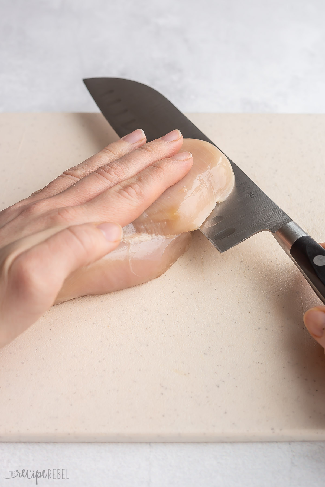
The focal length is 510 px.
Question: I'd like to know the distance between the metal bolster at pixel 289,235 and the raw chicken breast at pixel 159,228. In cm, please. Leave out the unit.
Answer: 8.7

Question: what depth is the stainless steel blade at pixel 161,121 at
In cm, please. Leave out the unit.
Answer: 42.4

Question: what is distance of the raw chicken breast at pixel 159,228 to the camera
In cm, please. Leave out the unit.
Answer: 34.7

Question: Tell me by how much the spot at 71,138 is farther from the camera than the spot at 56,380. In cm, please. Leave out the unit.
Answer: 13.4

Question: does the metal bolster sit further than 20 cm away from the lens
True or false?
Answer: true

Question: From where this photo was taken, how far away is the spot at 304,373 (cm)? Leave out the unit.
Answer: 32.1

Question: Estimate the distance that separates the stainless steel blade at pixel 161,121 and the spot at 71,138. In cm, please. Leave out the unit.
Answer: 8.7

